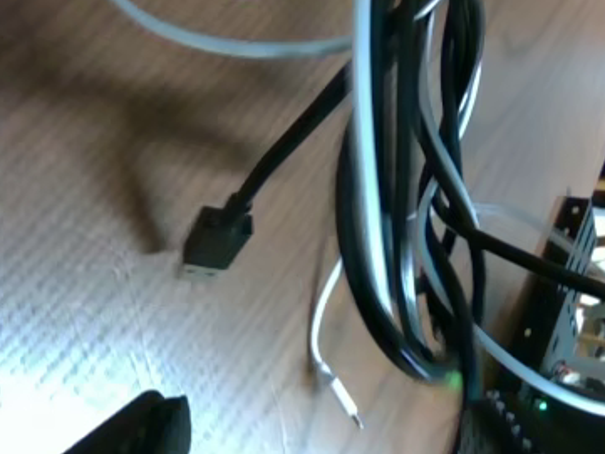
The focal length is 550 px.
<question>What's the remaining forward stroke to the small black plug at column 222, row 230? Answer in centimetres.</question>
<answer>The small black plug at column 222, row 230: 9.3 cm.</answer>
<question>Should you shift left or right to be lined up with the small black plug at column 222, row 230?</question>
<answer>Looks like left.</answer>
